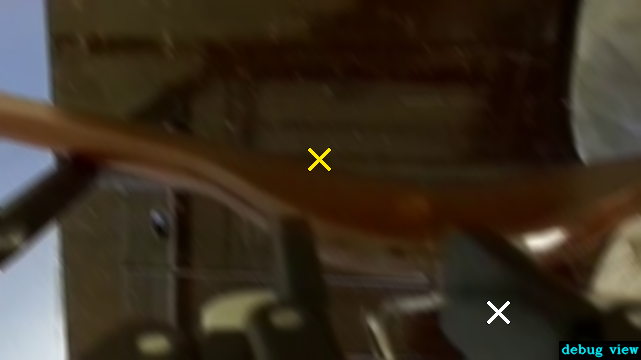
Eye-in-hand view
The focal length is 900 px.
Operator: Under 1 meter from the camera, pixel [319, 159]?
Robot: Yes.
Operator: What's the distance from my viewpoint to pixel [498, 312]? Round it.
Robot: 0.14 meters.
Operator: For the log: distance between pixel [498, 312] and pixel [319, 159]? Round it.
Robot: 0.33 meters.
